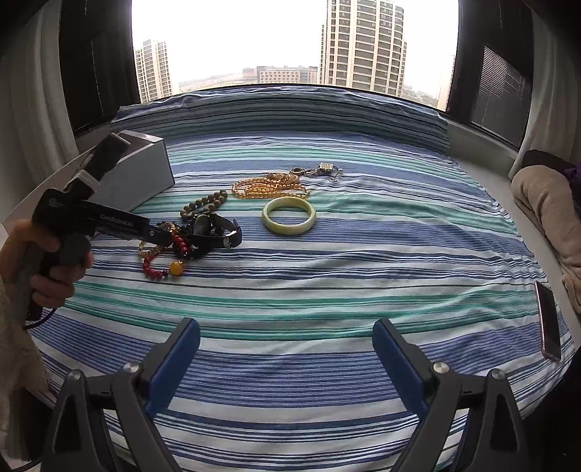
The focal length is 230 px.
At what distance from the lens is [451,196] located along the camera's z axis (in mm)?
405

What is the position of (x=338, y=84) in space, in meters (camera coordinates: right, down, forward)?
(0.173, -0.548, 0.679)

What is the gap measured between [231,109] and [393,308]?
65.1 cm

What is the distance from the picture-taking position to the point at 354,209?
0.345m

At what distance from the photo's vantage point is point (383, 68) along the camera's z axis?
0.620 m

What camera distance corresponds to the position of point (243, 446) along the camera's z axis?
0.120 meters

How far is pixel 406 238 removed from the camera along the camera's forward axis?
30.1cm

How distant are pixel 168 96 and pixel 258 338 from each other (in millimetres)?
879

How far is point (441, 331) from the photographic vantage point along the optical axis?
19.4 centimetres

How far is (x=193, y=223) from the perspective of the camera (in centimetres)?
26.5

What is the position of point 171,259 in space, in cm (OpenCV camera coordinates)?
(-15.3, 2.8, 26.4)

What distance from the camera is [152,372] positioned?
61 mm

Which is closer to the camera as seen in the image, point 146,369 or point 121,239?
point 146,369

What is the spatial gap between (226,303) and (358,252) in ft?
0.545

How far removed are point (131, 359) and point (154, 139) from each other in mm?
354

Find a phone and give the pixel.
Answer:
[548,324]

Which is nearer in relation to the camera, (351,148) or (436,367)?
(436,367)

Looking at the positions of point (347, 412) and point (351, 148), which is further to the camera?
point (351, 148)
